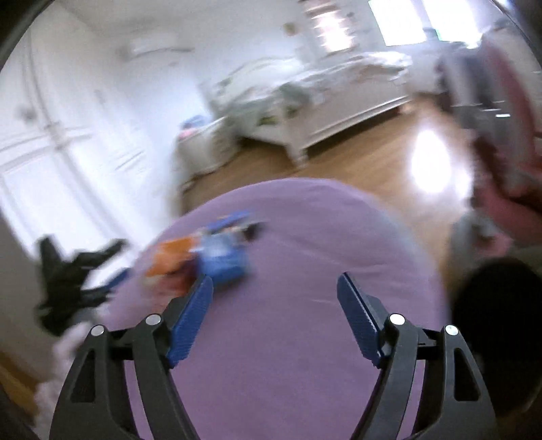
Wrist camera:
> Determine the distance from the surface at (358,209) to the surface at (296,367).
0.20 metres
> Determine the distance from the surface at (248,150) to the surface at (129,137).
1.68 metres
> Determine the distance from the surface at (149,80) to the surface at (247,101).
1.51 metres
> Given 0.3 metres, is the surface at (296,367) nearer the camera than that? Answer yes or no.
yes
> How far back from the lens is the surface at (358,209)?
0.26 metres
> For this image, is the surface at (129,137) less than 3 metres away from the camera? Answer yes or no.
yes
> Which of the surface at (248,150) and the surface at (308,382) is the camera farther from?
the surface at (248,150)
